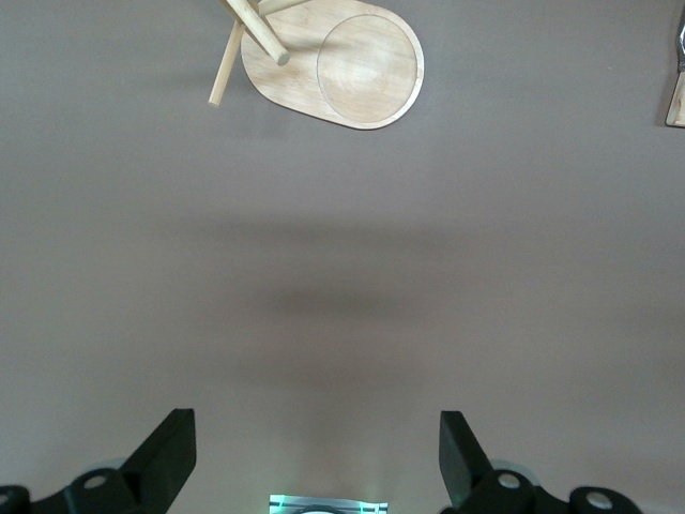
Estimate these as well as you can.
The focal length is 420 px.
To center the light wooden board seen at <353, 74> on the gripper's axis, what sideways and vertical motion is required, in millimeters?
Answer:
Right by 19 millimeters; up by 255 millimeters
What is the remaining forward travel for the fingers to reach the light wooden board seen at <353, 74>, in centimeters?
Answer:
Around 35.1 centimeters
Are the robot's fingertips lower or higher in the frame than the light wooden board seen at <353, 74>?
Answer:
Lower
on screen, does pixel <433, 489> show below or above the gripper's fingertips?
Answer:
Below
